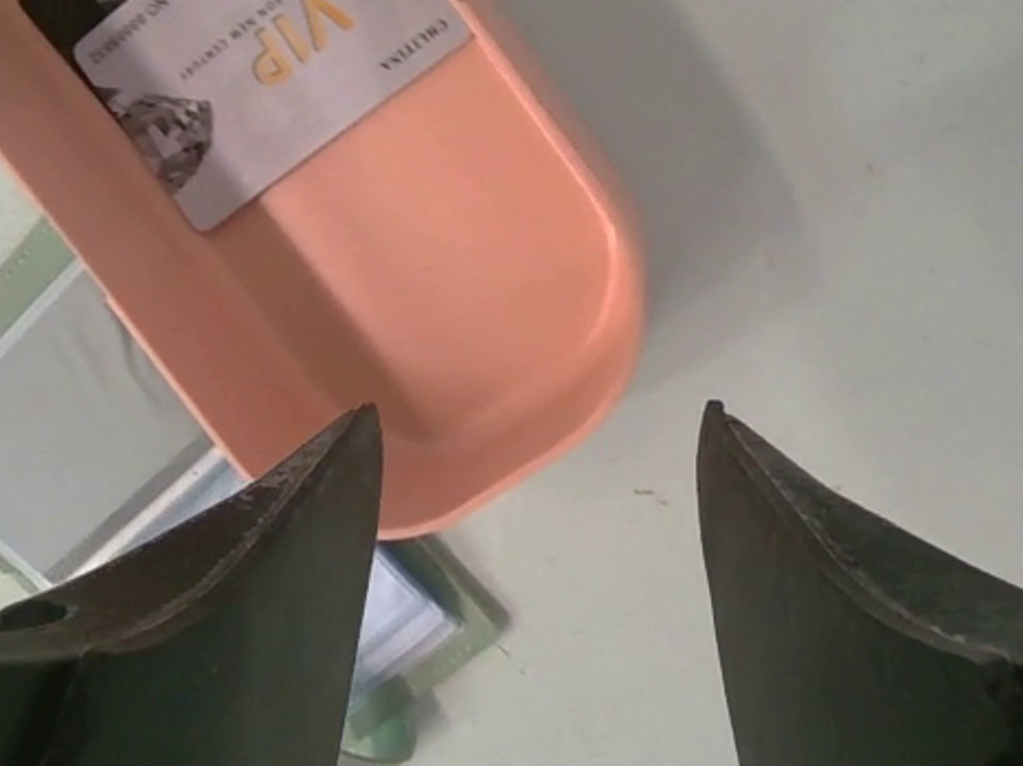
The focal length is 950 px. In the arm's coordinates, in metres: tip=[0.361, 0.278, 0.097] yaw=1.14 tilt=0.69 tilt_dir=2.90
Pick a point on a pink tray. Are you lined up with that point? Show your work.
Pink tray: at (418, 284)
Going straight down, the gripper lands at: (588, 324)
Offset right in the picture ≈ -0.042 m
Offset up in the picture ≈ 0.008 m
Picture right, in the arm's axes = (cos(yaw), sin(yaw)) = (cos(1.14), sin(1.14)) = (0.418, 0.909)
Picture up, in the arm's axes = (-sin(yaw), cos(yaw)) = (-0.909, 0.418)
Move = offset right × picture right + offset up × picture up = -0.042 × (0.418, 0.909) + 0.008 × (-0.909, 0.418) = (-0.025, -0.035) m
Target = tip + move = (0.361, 0.278) + (-0.025, -0.035) = (0.336, 0.243) m
Distance to move = √((-0.025)² + (-0.035)²) = 0.043 m
Lined up (within 0.02 m)? 0.043 ≥ 0.02, so no
